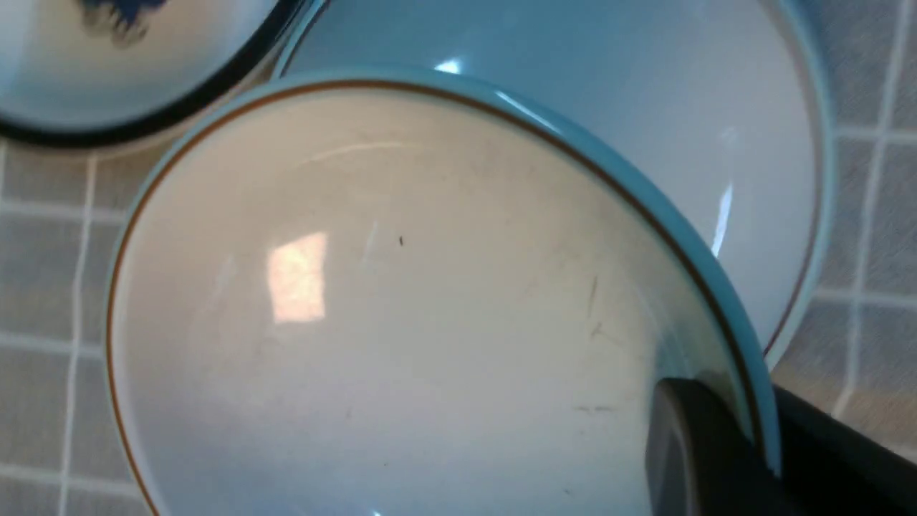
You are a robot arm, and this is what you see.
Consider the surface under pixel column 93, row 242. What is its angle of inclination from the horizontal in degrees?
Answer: 0 degrees.
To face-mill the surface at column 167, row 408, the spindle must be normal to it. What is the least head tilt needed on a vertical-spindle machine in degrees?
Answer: 12 degrees.
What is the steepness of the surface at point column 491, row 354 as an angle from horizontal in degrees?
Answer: 18 degrees.
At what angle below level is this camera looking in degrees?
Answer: 82 degrees.
